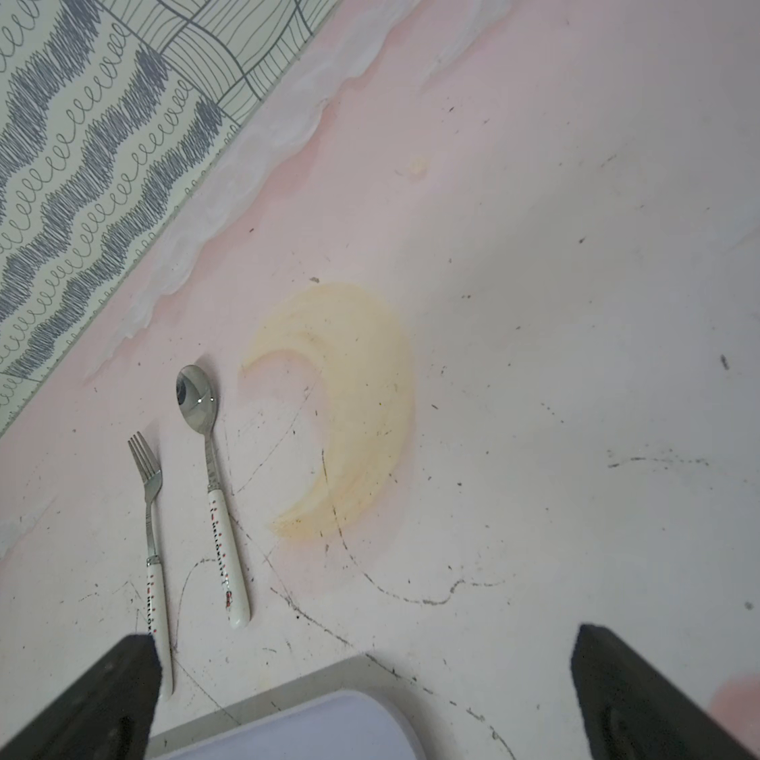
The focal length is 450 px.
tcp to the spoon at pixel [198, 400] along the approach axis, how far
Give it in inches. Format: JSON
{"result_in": 9.1}

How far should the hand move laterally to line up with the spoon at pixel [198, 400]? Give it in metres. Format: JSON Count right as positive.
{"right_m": -0.121}

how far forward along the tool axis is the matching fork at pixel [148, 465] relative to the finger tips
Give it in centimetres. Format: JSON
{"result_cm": 24.7}

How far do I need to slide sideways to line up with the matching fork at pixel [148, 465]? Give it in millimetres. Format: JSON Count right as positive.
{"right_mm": -178}

